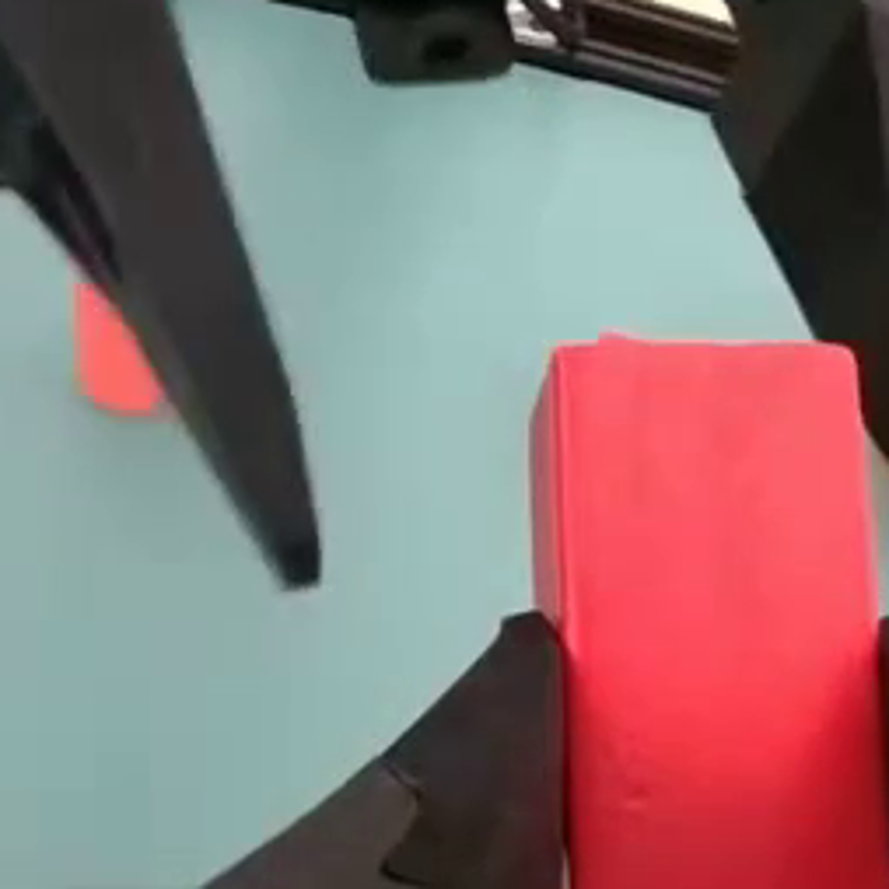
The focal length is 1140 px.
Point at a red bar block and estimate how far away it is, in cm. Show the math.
Pixel: (120, 383)
Edges: (74, 295), (133, 414)
Span in pixels = √((133 - 74)² + (414 - 295)²) = 133 px
Real span ≈ 3.9 cm
Depth = focal length × real span / span in pixels = 1140 × 3.9 / 133 = 33.4 cm
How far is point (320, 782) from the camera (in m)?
0.285
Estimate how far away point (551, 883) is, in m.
0.087
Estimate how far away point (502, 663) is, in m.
0.094
